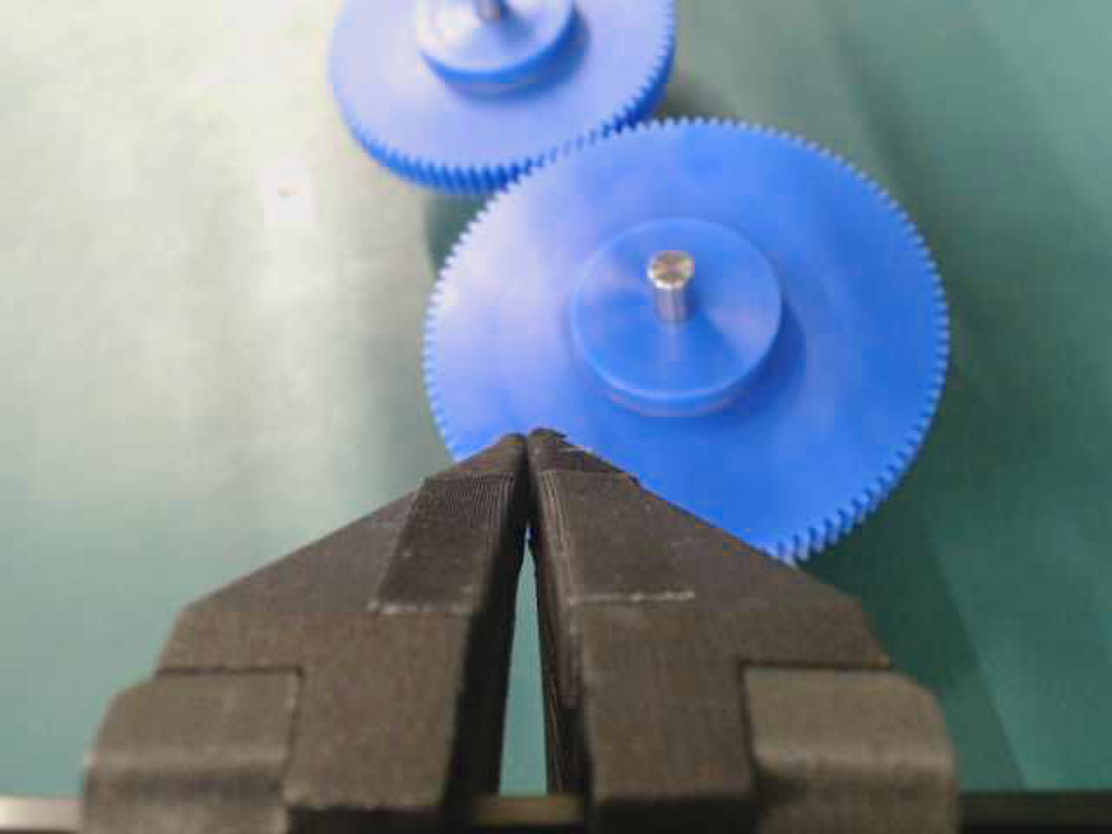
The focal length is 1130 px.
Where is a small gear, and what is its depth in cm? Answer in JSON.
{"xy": [461, 94], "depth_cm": 36.9}
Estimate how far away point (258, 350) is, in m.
0.40
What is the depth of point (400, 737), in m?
0.07
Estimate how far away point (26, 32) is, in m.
0.49
